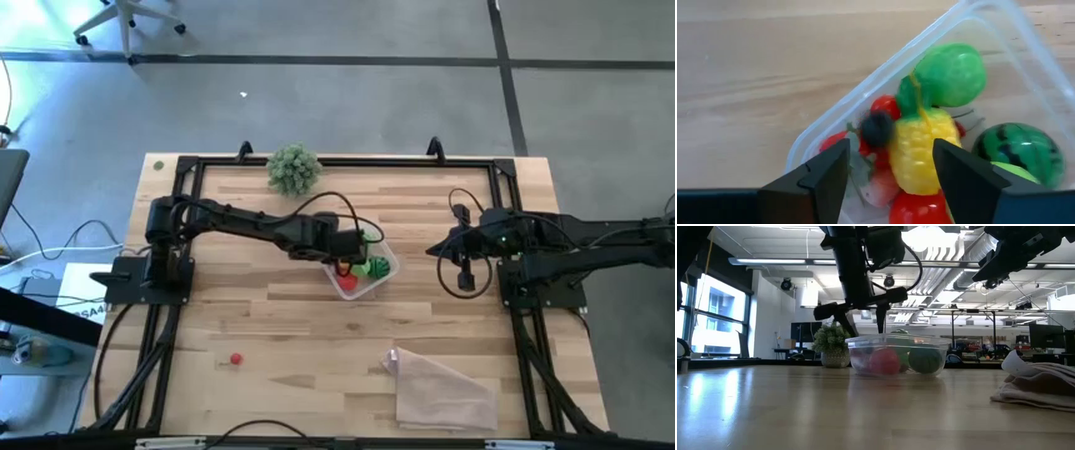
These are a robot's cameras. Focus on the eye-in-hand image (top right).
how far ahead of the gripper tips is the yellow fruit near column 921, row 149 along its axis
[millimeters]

8 mm

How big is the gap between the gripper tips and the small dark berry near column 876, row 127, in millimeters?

21 mm

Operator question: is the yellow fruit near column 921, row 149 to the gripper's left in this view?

No

